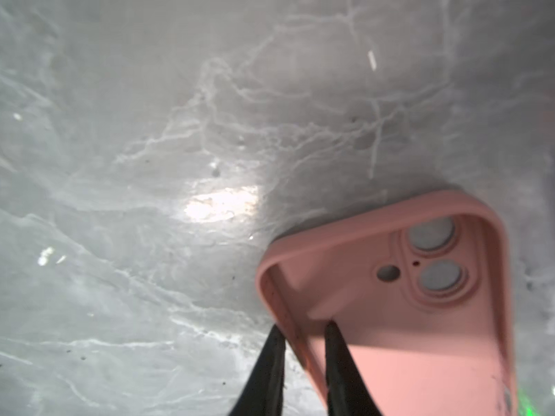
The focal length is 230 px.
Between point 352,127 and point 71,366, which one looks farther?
point 71,366

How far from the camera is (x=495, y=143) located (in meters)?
0.055

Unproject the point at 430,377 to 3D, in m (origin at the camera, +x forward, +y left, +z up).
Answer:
(0.096, -0.066, -0.069)

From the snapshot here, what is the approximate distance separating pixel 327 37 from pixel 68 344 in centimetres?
16.8

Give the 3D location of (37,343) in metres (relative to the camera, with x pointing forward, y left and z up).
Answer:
(0.131, 0.118, -0.063)

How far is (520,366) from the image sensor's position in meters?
0.085

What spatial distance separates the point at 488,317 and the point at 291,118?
9.6 centimetres

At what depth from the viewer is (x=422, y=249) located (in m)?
0.072

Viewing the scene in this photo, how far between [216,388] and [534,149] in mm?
157

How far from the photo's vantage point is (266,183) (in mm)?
72

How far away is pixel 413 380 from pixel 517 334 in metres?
0.044

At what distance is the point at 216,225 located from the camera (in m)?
0.082

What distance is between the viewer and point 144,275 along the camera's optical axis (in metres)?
0.098

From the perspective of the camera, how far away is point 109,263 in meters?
0.099

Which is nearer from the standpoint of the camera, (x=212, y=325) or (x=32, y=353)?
(x=212, y=325)

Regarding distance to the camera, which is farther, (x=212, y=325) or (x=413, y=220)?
(x=212, y=325)

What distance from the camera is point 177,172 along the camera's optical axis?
0.076m
